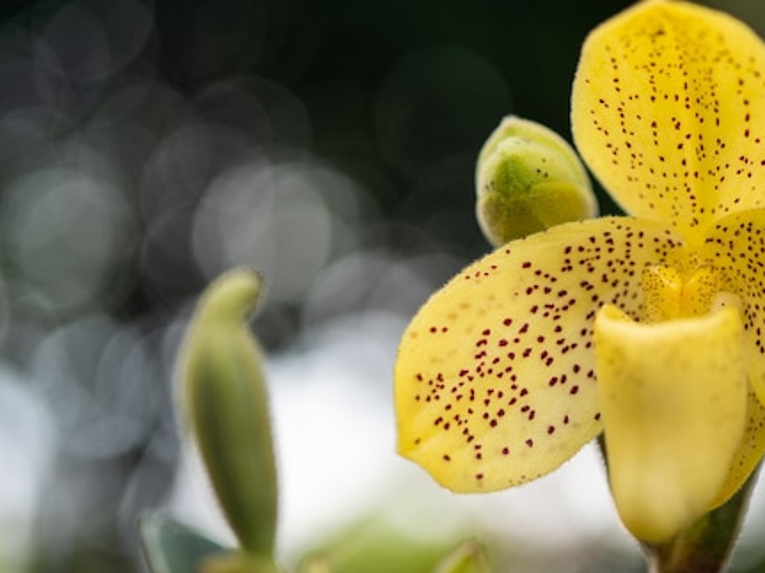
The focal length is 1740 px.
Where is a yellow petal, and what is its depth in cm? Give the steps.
Position in the image: (519, 352)
Endpoints: (426, 469), (625, 217)
Span in the image = √((625 − 426)² + (469 − 217)²) = 321 px
Real span ≈ 3.4 cm
Distance from the camera = focal length × real span / span in the image = 1740 × 3.4 / 321 = 18.4 cm
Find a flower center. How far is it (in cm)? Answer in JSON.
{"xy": [682, 293], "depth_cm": 18.4}
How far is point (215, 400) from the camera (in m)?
0.154
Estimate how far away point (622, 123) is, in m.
0.184
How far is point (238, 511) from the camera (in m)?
0.155
